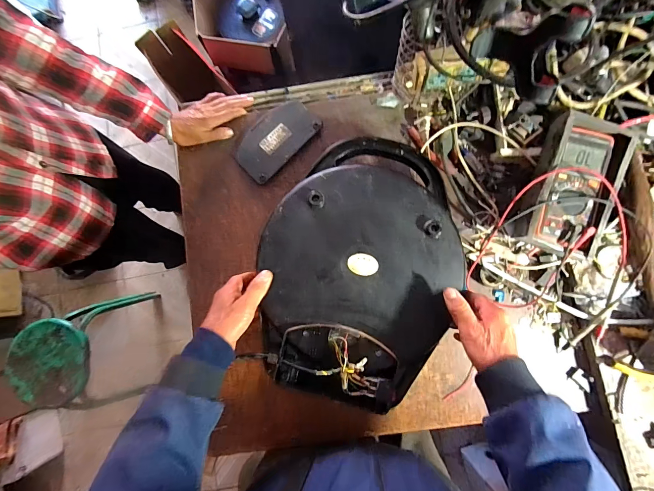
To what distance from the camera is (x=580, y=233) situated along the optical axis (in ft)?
1.608

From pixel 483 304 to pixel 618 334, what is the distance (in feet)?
0.833

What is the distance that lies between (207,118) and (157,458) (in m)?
0.517

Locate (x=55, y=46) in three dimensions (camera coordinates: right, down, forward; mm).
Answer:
(-408, -299, 495)

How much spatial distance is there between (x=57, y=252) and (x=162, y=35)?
969 mm

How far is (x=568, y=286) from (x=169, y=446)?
2.019 ft

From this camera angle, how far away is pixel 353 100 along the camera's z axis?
624mm

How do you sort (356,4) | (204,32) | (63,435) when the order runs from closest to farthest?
(356,4) < (204,32) < (63,435)

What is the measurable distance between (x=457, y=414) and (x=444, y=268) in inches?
10.33

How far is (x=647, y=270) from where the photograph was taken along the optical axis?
0.514 m

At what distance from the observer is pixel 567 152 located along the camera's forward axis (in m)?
0.507

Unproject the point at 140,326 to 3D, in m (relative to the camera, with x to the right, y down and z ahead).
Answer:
(-0.809, 0.348, 1.426)

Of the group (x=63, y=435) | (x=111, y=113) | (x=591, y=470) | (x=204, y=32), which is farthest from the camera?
(x=63, y=435)

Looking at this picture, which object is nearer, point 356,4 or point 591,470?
point 591,470

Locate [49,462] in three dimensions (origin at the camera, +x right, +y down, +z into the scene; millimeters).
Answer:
(-1117, 872, 1325)

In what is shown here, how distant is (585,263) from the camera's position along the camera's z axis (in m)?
0.533

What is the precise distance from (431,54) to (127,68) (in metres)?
1.658

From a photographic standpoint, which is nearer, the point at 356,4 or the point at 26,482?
the point at 356,4

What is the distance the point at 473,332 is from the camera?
0.405 meters

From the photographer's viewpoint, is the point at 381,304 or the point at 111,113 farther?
the point at 111,113

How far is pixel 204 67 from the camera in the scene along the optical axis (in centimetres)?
131.2

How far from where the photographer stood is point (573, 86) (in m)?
0.521

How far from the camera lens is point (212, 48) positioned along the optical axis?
1288mm
